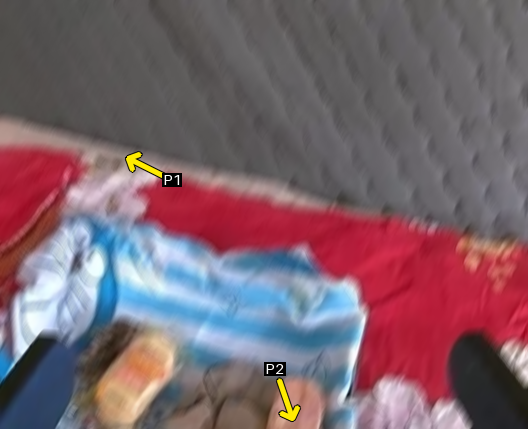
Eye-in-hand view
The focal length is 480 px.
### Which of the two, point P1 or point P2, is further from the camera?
point P1

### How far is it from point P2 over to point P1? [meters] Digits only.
0.444

